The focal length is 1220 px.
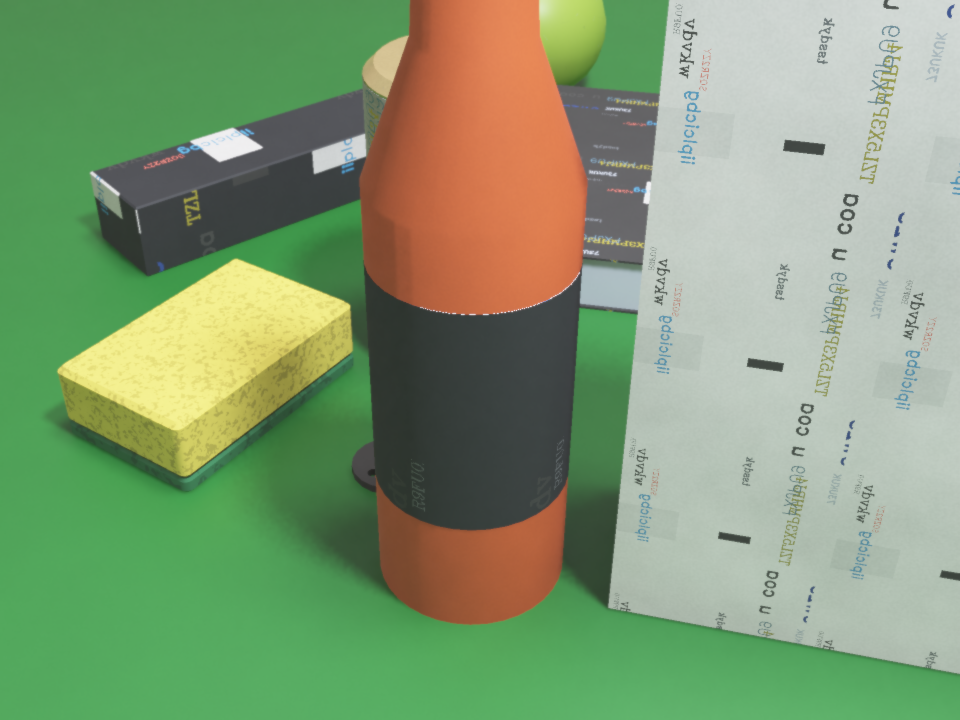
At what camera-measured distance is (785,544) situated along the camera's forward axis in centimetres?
35.0

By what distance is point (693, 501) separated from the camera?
349 millimetres

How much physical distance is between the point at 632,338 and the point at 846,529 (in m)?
0.177

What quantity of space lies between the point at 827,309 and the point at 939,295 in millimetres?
26

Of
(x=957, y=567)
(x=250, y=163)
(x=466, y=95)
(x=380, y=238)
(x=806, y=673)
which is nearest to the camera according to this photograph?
(x=466, y=95)

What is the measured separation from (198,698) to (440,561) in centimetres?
8.0

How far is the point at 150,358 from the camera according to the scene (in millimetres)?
438

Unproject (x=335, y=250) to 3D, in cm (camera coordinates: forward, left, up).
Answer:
(56.0, 6.6, 5.0)

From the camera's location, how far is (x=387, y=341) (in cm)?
32.7

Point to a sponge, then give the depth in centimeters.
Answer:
(207, 372), 43.1 centimeters

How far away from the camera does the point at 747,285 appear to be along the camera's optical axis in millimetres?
305

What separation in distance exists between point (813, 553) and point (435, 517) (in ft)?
0.358

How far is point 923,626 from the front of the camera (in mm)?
355

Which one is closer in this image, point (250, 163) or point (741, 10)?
point (741, 10)

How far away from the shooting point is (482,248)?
0.299m

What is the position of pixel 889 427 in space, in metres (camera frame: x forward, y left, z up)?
(0.319, -0.107, -0.018)

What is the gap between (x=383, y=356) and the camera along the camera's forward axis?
0.333 meters

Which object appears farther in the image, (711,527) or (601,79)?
(601,79)
